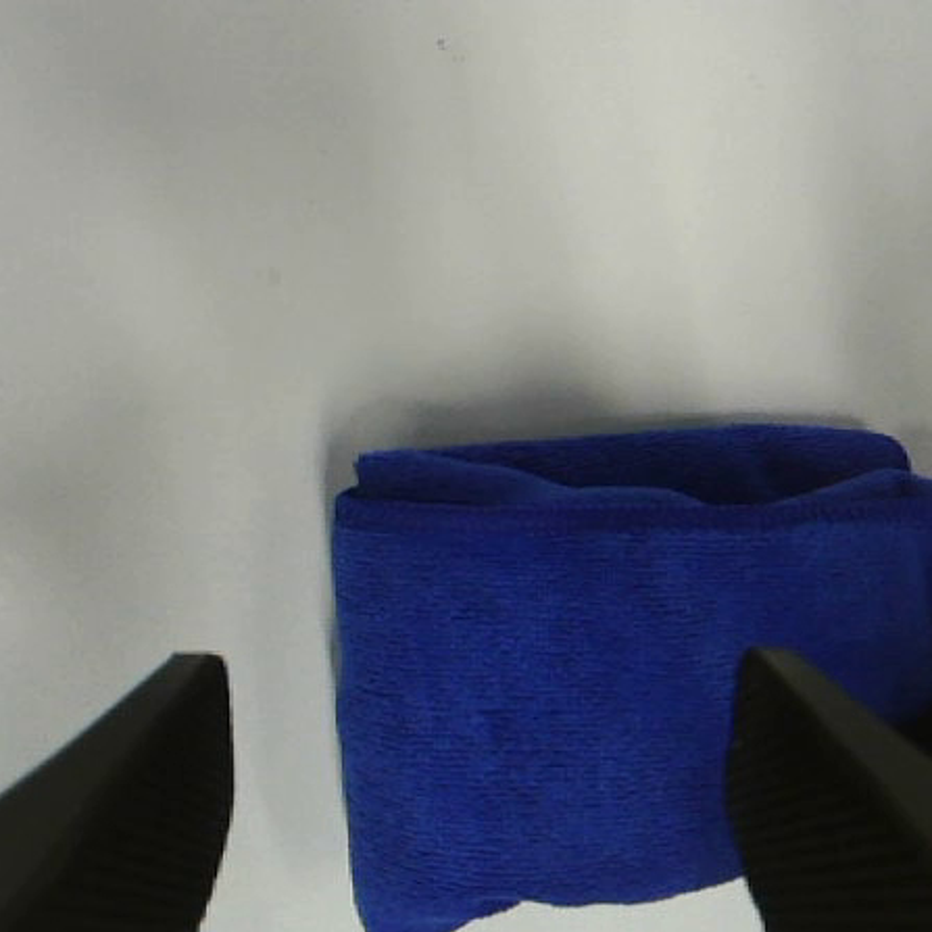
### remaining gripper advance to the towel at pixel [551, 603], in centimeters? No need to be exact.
9 centimeters

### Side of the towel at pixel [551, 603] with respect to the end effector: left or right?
right

